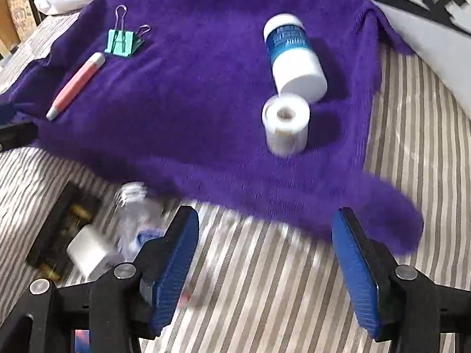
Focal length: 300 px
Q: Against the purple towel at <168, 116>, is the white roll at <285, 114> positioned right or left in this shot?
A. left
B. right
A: B
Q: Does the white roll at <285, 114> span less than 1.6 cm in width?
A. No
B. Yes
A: A
